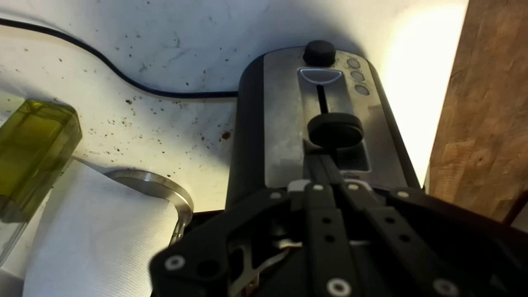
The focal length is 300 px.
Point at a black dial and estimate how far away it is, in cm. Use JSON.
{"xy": [319, 53], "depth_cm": 26.4}
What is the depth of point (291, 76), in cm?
25.7
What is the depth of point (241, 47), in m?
0.310
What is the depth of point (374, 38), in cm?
30.0
